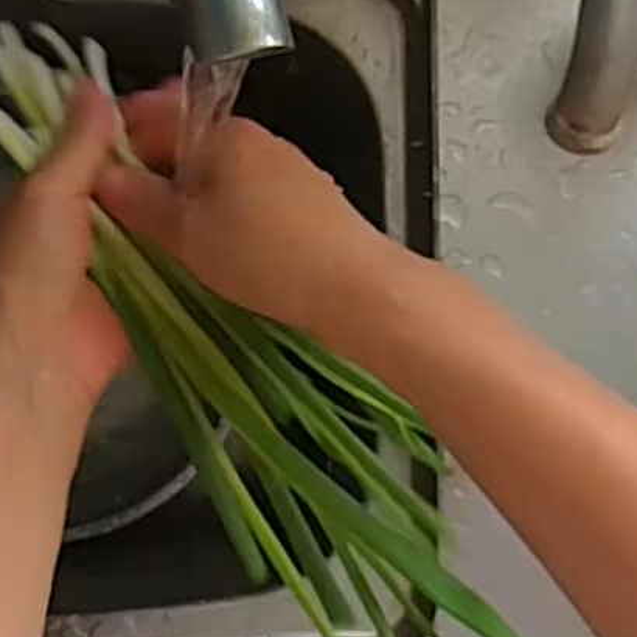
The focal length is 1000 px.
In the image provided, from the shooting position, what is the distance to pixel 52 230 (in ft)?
1.155

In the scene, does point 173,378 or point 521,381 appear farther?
point 173,378

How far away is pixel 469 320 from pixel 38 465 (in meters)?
0.149

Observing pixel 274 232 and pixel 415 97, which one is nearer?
pixel 274 232

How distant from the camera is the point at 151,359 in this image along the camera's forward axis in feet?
1.289

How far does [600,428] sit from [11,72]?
26.0 centimetres

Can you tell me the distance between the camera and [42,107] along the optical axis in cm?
39.3

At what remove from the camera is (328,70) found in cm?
51.2

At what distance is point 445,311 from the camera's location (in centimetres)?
31.4

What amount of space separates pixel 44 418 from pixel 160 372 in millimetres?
67

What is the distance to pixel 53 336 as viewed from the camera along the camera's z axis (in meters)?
0.342

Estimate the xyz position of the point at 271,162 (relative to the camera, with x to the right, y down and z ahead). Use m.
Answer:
(-0.017, -0.055, 0.346)

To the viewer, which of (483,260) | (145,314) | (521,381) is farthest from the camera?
(483,260)

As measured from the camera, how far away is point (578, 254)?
20.26 inches

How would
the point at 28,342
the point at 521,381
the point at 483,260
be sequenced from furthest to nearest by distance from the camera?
the point at 483,260, the point at 28,342, the point at 521,381

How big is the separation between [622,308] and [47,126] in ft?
0.971

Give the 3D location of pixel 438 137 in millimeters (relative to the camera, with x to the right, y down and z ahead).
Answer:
(59, -90, 498)

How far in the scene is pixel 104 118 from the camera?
38.5 centimetres

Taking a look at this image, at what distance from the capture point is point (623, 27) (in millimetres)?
254

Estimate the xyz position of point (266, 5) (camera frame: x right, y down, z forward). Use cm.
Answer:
(-1.3, -8.1, 25.5)

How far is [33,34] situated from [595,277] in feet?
0.972

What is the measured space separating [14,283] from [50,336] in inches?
0.88

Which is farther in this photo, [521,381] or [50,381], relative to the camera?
[50,381]
